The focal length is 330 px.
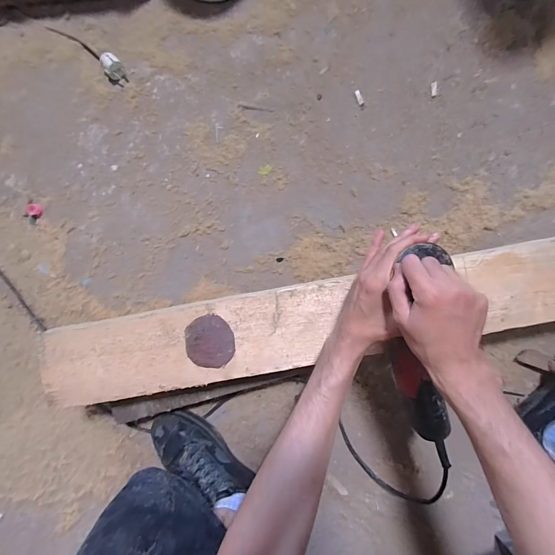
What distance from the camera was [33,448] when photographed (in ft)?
2.246

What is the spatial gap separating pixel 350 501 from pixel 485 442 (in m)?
0.400

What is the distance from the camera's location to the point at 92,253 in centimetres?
65.2

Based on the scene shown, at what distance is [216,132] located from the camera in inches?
25.88

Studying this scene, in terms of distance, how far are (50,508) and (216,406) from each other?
0.387 meters

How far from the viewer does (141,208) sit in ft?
2.141

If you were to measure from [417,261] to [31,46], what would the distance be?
871mm

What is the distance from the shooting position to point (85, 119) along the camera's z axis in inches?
25.95

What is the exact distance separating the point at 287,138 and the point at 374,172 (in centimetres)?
18.3

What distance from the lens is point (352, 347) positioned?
1.306 feet

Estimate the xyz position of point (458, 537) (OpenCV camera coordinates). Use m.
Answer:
(0.320, 0.459, 0.583)

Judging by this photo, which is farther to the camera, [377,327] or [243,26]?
[243,26]

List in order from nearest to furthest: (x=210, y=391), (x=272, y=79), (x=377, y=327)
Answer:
1. (x=377, y=327)
2. (x=210, y=391)
3. (x=272, y=79)

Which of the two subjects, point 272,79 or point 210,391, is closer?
point 210,391

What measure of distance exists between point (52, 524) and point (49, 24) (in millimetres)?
1015

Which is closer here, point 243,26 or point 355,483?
point 355,483

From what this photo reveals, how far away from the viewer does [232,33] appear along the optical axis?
668 millimetres

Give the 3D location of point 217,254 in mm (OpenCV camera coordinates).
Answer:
(-117, -45, 642)

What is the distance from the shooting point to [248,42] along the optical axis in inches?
26.03

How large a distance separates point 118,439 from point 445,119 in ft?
2.905

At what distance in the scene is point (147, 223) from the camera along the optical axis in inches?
25.54

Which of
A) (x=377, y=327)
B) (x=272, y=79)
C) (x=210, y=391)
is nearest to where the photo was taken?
(x=377, y=327)

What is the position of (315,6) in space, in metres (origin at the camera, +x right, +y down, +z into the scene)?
(0.077, -0.546, 0.665)
